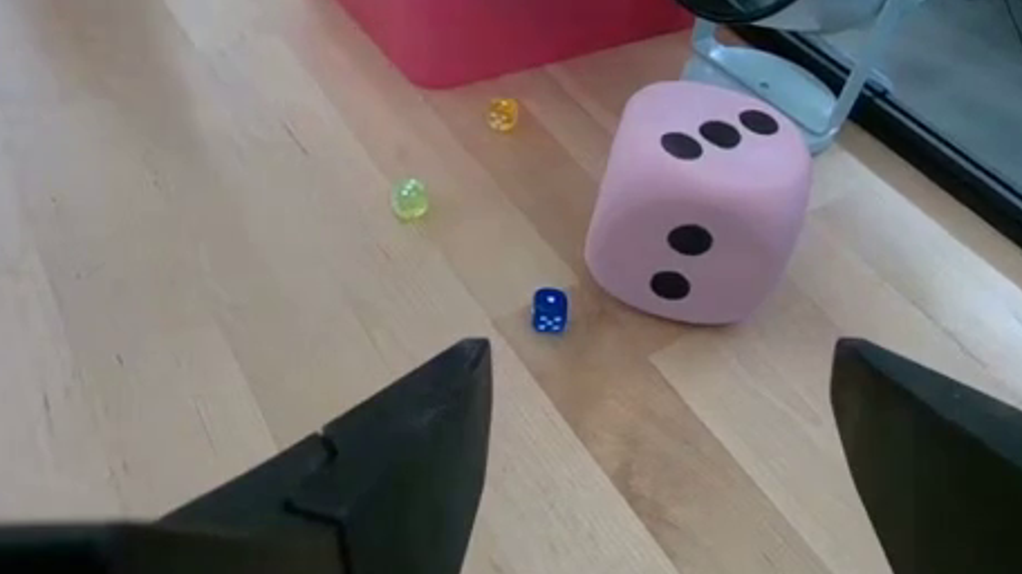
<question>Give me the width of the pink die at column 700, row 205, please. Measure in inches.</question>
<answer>Approximately 3.1 in.</answer>
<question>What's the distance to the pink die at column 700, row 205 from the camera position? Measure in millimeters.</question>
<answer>That's 275 mm.</answer>
